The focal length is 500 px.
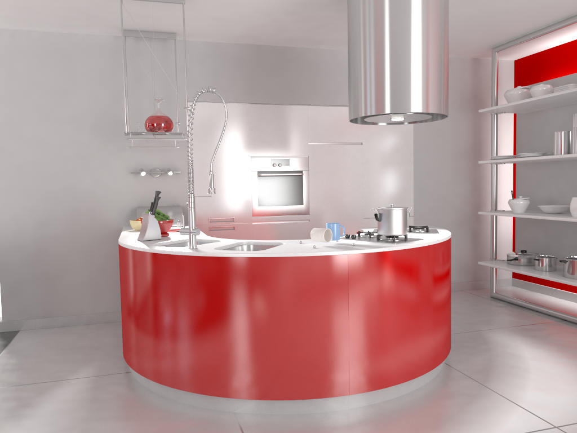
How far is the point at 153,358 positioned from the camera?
9.60 feet

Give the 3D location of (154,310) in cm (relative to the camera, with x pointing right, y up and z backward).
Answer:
(-77, -54, -289)

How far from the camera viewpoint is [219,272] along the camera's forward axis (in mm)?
2656

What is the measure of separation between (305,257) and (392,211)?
683 millimetres

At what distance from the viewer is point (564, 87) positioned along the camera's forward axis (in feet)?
13.7

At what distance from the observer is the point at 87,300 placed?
4550mm

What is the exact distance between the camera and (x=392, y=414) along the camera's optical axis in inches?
105

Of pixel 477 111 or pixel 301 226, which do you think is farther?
pixel 477 111

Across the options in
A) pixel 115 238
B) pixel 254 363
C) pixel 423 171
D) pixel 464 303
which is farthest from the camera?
pixel 423 171

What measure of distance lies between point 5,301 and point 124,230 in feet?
4.28

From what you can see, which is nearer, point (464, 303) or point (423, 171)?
point (464, 303)

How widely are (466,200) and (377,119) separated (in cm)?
276

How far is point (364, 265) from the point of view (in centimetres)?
268

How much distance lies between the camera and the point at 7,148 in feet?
14.1

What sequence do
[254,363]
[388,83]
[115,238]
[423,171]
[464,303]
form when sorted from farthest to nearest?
[423,171] → [464,303] → [115,238] → [388,83] → [254,363]

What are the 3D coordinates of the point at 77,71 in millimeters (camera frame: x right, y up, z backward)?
(-1868, 1279, -4423)

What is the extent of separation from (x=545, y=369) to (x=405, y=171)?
263 centimetres

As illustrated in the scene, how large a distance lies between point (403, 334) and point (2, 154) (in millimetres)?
3638

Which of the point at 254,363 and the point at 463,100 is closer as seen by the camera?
the point at 254,363

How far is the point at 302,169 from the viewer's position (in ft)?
16.6

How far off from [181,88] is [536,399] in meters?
3.77

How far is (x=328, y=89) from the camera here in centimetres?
510

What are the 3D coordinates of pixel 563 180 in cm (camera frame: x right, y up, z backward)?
(261, 34, -475)
